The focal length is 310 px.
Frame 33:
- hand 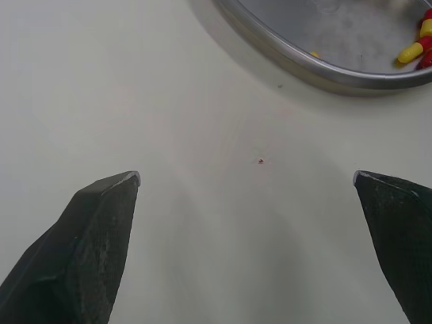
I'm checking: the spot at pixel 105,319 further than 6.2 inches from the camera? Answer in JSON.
{"estimate": false}
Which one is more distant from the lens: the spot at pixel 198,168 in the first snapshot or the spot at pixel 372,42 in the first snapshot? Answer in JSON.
{"estimate": "spot at pixel 372,42 in the first snapshot"}
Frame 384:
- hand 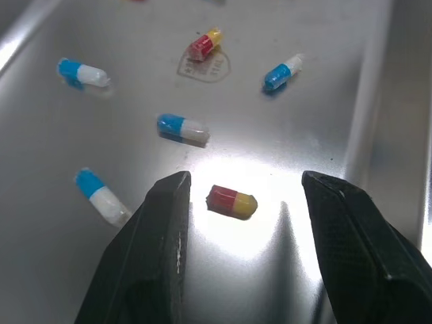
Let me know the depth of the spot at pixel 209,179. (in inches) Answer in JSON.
{"estimate_in": 4.8}
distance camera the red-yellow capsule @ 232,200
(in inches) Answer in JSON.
{"estimate_in": 4.4}
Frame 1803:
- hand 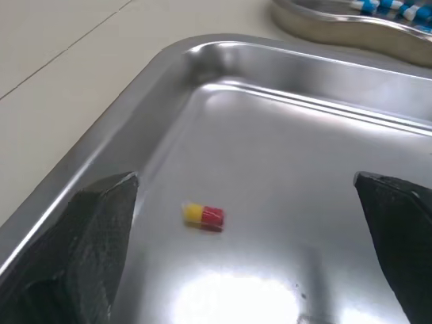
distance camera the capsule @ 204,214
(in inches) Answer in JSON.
{"estimate_in": 4.9}
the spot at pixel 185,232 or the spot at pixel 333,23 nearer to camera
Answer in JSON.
{"estimate": "spot at pixel 185,232"}
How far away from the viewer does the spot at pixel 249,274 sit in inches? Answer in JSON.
{"estimate_in": 4.6}
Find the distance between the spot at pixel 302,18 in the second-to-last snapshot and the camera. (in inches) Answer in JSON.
{"estimate_in": 6.1}
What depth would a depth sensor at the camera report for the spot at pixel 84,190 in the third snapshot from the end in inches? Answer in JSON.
{"estimate_in": 3.0}
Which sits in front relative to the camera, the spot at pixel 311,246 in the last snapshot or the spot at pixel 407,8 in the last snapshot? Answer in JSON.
{"estimate": "spot at pixel 311,246 in the last snapshot"}
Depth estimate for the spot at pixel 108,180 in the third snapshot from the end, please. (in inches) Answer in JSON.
{"estimate_in": 3.5}
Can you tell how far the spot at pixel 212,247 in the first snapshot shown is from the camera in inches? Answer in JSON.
{"estimate_in": 5.4}
